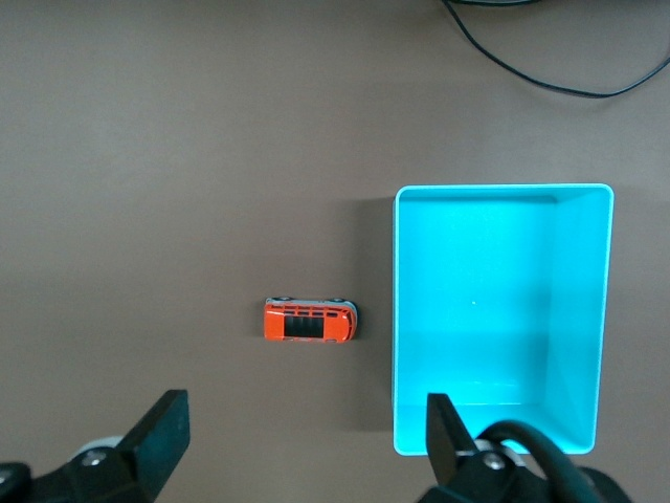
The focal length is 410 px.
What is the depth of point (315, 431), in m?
0.589
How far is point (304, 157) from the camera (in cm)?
54.0
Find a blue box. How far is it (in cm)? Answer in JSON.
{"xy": [500, 266], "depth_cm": 55.3}
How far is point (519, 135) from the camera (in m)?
0.533
